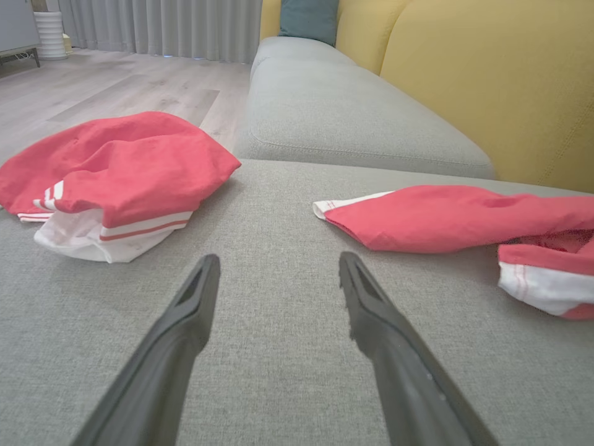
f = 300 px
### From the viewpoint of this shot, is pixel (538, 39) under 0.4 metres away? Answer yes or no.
no

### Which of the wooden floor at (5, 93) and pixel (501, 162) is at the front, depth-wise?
pixel (501, 162)

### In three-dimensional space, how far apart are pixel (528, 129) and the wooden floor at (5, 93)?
2.515 metres

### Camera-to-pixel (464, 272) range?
0.258 metres

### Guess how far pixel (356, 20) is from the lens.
1.956 metres

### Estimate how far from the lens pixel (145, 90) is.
2.020 metres

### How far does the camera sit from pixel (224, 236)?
0.260 metres

